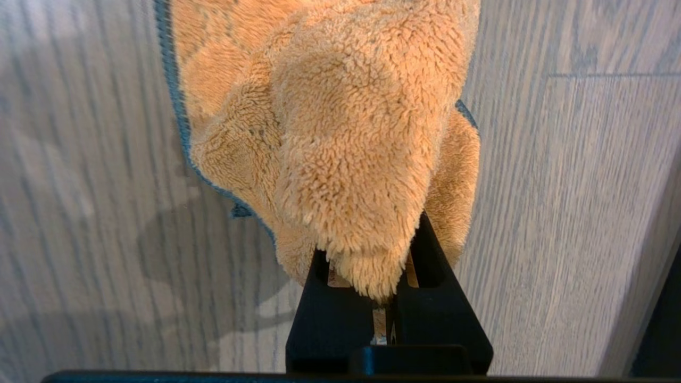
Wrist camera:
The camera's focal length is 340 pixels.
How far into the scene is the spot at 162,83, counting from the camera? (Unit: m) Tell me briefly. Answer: The spot at 162,83 appears at a camera distance of 0.137m.
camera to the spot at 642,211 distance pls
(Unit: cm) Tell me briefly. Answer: Along the camera's viewing axis, the spot at 642,211 is 20.9cm out.
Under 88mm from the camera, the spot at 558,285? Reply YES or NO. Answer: NO
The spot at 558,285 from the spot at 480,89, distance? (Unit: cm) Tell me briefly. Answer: Taking depth into account, the spot at 558,285 and the spot at 480,89 are 14.5cm apart.
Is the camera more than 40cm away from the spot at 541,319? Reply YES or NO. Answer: NO
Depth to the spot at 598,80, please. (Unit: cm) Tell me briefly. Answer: The camera sees the spot at 598,80 at a depth of 17.1cm.
